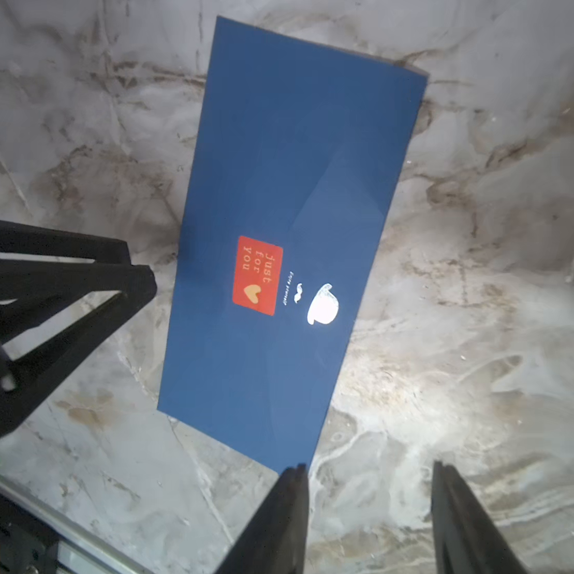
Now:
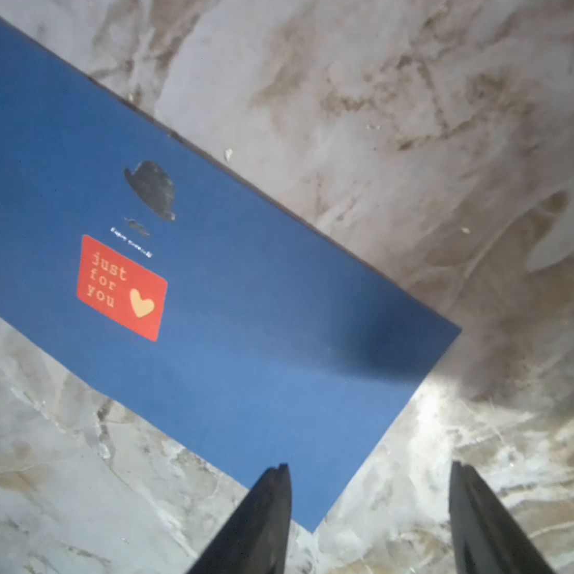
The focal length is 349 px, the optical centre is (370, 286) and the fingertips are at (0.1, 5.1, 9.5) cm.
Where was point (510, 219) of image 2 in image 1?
[488, 360]
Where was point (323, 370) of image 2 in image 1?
[354, 410]
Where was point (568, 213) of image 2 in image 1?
[519, 368]
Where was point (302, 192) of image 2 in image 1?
[374, 305]
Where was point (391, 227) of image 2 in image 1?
[421, 341]
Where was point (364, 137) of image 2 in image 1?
[420, 290]
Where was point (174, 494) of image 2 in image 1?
[215, 460]
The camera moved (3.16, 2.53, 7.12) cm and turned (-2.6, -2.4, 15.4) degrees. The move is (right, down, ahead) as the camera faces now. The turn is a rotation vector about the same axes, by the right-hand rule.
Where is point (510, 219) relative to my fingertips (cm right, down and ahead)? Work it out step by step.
In image 1: (488, 360)
Lens distortion: small, but non-square pixels can throw off triangulation
Depth ≈ 9.5 cm
Right of the camera = (x - centre x) × depth / focal length = (510 - 370) × 9.5 / 349 = 3.8 cm
Down from the camera = (y - centre y) × depth / focal length = (219 - 286) × 9.5 / 349 = -1.8 cm
Offset = (right, down, depth) - fingertips = (3.8, -1.8, 9.5) - (0.1, 5.1, 9.5) = (3.7, -6.9, 0.0) cm
If I closed now, would that point be between the fingertips? no
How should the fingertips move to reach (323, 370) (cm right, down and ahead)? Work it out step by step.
In image 1: (354, 410)
Lens distortion: small
Corrected for the turn = (354, 410) rotated by (2.6, 2.4, -15.4) degrees = (400, 391)
Disparity in x = 400 - 323 = 77 px
Pixels from centre = 400 - 370 = 30 px
Depth = (focal length × move right - pixels from centre × move ahead) / disparity = (349 × 3.16 - 30 × 7.12) / 77 = (1102.84 - 213.6) / 77 = 889.24 / 77 = 11.5 cm
Right of the camera ≈ -1.6 cm
Down from the camera ≈ 2.6 cm
Offset = (right, down, depth) - fingertips = (-1.6, 2.6, 11.5) - (0.1, 5.1, 9.5) = (-1.7, -2.5, 2.0) cm
If I closed now, would that point be between the fingertips? no
